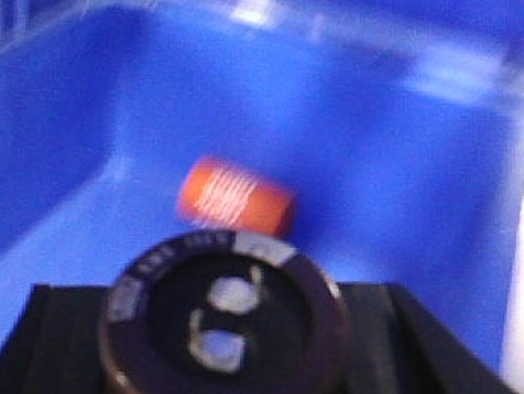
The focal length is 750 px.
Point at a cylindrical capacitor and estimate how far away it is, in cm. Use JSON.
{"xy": [224, 333], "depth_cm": 8.9}
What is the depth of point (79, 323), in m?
0.100
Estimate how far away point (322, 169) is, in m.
0.540
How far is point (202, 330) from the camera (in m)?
0.089
